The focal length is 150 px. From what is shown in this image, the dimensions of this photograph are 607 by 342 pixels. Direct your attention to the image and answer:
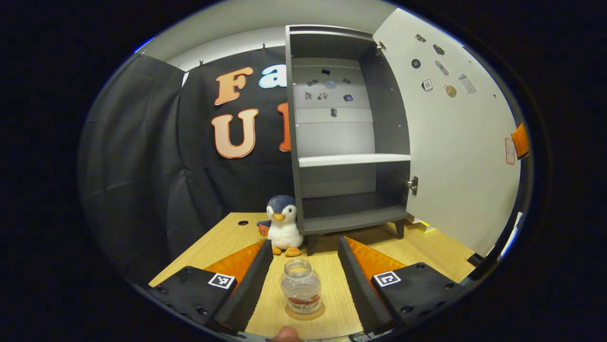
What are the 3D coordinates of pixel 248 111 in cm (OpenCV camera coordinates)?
(-32.2, -42.8, 80.8)

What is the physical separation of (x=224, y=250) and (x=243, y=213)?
40.0cm

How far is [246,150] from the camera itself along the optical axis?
0.84m

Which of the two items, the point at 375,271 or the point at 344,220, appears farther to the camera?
the point at 344,220

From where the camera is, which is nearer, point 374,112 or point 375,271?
point 375,271

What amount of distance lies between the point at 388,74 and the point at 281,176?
2.576ft

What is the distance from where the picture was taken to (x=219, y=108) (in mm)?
809

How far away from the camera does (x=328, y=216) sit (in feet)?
1.50

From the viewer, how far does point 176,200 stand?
0.73 metres

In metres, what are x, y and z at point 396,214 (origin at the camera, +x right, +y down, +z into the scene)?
(0.295, 0.143, 0.389)

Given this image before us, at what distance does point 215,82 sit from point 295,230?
119.2 cm

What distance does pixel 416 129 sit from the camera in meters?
0.32

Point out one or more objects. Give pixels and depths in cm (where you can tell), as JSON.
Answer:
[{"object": "yellow book", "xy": [423, 226], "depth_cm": 42.0}, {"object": "plush penguin", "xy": [282, 230], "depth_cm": 47.2}, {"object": "wooden table", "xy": [223, 242], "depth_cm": 53.2}, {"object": "round brown coaster", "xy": [314, 316]}, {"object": "clear uncapped bottle", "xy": [301, 287]}, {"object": "grey cabinet", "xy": [348, 142], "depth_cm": 64.6}]

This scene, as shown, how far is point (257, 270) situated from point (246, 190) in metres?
0.83

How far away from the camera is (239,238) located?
0.58m

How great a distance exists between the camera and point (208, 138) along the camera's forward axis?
835mm

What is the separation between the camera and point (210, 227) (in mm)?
898

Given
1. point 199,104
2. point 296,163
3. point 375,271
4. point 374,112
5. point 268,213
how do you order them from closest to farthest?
point 375,271
point 296,163
point 268,213
point 374,112
point 199,104
